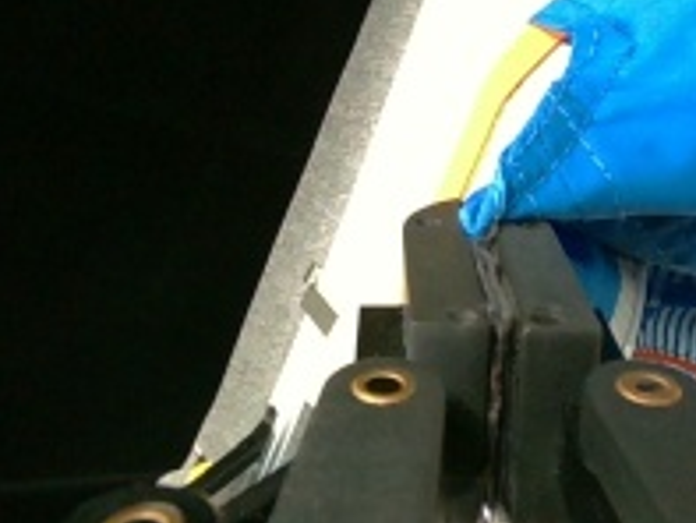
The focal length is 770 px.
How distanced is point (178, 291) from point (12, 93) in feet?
1.51

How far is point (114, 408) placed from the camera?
145.1 centimetres

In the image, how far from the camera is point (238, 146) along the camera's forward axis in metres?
1.31

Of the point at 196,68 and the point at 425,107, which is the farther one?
the point at 196,68

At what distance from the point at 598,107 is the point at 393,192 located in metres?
0.48

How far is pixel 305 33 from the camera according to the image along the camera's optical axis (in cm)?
127.2

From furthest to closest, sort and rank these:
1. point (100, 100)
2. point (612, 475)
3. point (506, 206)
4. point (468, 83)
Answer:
point (100, 100) > point (468, 83) > point (506, 206) > point (612, 475)

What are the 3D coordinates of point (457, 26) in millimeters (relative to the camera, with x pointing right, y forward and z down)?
(79, 540, -169)

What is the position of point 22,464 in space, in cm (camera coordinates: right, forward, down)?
(-56.0, 139.4, 35.0)

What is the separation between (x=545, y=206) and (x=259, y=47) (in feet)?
3.92

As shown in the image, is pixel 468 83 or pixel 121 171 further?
pixel 121 171

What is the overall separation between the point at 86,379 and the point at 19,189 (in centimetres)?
38.9

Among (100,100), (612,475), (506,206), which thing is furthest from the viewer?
(100,100)

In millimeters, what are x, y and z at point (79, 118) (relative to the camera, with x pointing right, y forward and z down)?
(-391, 1144, -211)

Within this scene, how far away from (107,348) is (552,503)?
1368mm

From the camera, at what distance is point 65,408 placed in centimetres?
138.9

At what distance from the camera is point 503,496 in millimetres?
88

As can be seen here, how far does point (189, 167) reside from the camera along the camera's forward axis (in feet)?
4.22

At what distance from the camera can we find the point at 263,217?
1.42 metres

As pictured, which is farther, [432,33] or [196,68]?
[196,68]

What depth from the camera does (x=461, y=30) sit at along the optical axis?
536 mm

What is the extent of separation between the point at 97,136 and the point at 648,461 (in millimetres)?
1197

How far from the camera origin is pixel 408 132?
56.8cm
